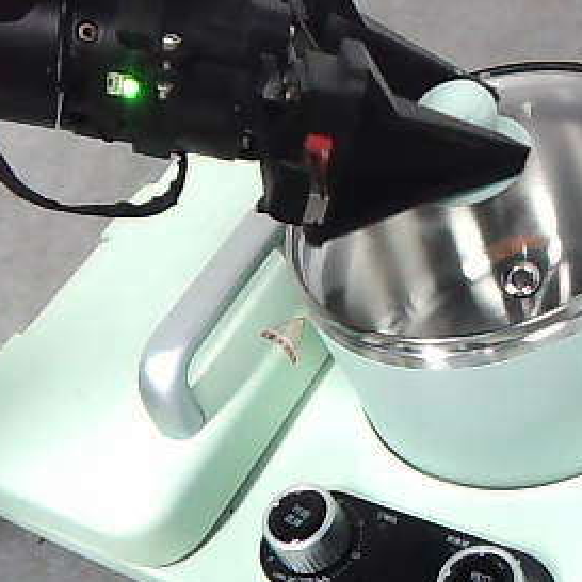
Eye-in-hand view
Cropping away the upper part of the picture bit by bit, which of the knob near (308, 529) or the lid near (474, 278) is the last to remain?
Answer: the knob
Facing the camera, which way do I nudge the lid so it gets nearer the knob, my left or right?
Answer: right
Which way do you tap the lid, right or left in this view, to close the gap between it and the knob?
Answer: left
